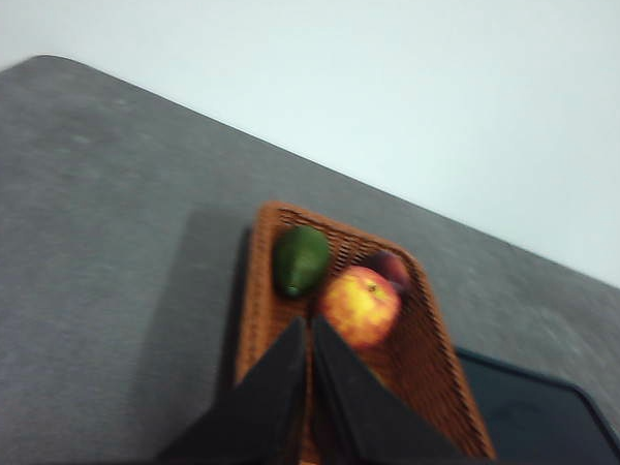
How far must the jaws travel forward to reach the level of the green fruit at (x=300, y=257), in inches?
About 11.3 in
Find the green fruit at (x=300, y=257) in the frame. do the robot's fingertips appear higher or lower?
Lower
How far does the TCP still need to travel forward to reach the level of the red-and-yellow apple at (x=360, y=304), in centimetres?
About 23.8 cm
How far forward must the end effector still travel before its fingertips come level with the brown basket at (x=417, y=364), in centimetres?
About 24.7 cm
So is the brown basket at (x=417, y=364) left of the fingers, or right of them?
Right
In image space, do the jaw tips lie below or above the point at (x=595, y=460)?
Above
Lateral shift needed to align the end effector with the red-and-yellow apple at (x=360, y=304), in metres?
0.041 m to the right
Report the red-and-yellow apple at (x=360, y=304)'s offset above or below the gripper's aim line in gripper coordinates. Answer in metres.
0.135 m down
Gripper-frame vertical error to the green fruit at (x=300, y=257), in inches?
4.5 in down
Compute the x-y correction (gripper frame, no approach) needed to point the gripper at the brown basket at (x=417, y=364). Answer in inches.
3.8 in to the right, 8.0 in down
